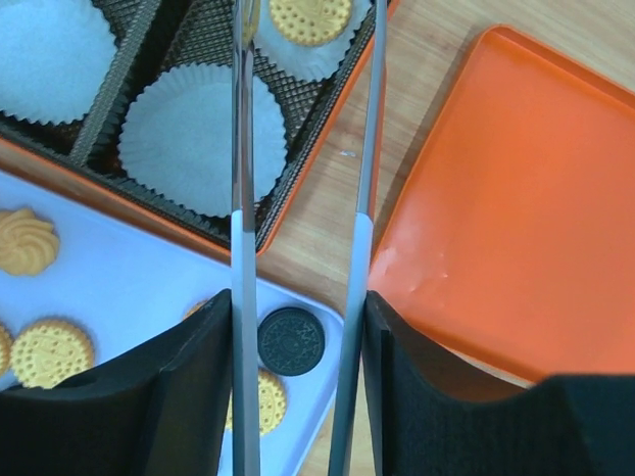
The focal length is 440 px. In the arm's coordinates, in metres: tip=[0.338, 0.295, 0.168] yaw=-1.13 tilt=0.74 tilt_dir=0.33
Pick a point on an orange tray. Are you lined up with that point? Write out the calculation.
Orange tray: at (564, 260)
Where the gripper would land, going straight down: (288, 243)
Error right in the picture ≈ 0.196 m
Error up in the picture ≈ -0.015 m
Picture right, in the arm's axes = (cos(yaw), sin(yaw)) = (cos(-1.13), sin(-1.13)) = (0.427, -0.904)
Picture up, in the arm's axes = (-sin(yaw), cos(yaw)) = (0.904, 0.427)
Move = error right · picture right + error up · picture up = 0.196 · (0.427, -0.904) + (-0.015) · (0.904, 0.427) = (0.070, -0.184) m
Target = tip + move = (0.338, 0.295) + (0.070, -0.184) = (0.408, 0.111) m
Distance to move = √(0.070² + (-0.184)²) = 0.197 m
Lined up (within 0.02 m)? 0.197 ≥ 0.02, so no
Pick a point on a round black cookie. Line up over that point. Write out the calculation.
Round black cookie: at (290, 331)
Where the gripper would land, going straight down: (288, 243)
Error right in the picture ≈ 0.000 m
Error up in the picture ≈ -0.056 m
Picture right, in the arm's axes = (cos(yaw), sin(yaw)) = (cos(-1.13), sin(-1.13)) = (0.427, -0.904)
Picture up, in the arm's axes = (-sin(yaw), cos(yaw)) = (0.904, 0.427)
Move = error right · picture right + error up · picture up = 0.000 · (0.427, -0.904) + (-0.056) · (0.904, 0.427) = (-0.051, -0.024) m
Target = tip + move = (0.338, 0.295) + (-0.051, -0.024) = (0.287, 0.271) m
Distance to move = √((-0.051)² + (-0.024)²) = 0.056 m
Lined up already (within 0.02 m)? 0.056 ≥ 0.02, so no
